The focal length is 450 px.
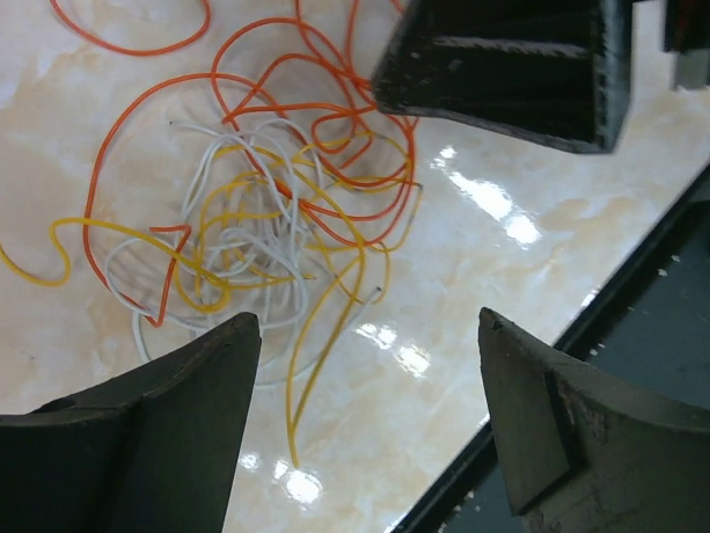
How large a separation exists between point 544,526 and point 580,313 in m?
0.16

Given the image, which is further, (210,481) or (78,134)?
(78,134)

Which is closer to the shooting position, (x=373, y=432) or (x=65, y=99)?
(x=65, y=99)

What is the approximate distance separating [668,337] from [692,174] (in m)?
0.09

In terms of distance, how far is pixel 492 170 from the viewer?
0.21 m

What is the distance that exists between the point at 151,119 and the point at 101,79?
25mm

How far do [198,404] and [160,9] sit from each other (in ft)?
0.55

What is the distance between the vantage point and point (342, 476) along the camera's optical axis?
229mm

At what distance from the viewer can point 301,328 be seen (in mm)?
214

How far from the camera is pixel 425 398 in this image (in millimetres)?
228

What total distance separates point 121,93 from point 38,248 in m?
0.07

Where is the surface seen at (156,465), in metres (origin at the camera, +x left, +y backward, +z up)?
(0.035, -0.080, -0.035)

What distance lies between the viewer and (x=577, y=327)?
0.23m

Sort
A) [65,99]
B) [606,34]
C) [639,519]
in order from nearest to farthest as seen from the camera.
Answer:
1. [639,519]
2. [606,34]
3. [65,99]

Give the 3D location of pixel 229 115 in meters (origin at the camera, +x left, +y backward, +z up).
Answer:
(0.054, -0.195, 0.065)

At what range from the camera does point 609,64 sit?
89 millimetres

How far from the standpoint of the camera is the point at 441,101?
13.0cm

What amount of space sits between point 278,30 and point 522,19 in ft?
0.41

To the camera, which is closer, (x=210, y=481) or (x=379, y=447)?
(x=210, y=481)

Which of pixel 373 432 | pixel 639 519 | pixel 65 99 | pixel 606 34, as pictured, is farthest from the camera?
pixel 373 432

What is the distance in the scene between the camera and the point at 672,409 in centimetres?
6.9

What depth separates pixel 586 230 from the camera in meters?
0.23

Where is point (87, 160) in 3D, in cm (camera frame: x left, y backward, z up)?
(11.3, -19.1, 4.5)
